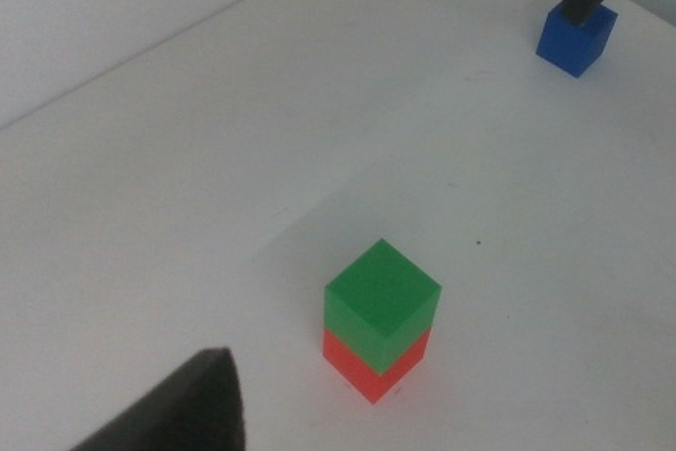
<question>Should you shift left or right to be lined up with the green cube at (381, 296)?</question>
<answer>Looks like left.</answer>
<question>How far in front of the end effector tip, along its axis, is the green cube at (381, 296), in inches?</question>
<answer>About 10.8 inches along the axis.</answer>
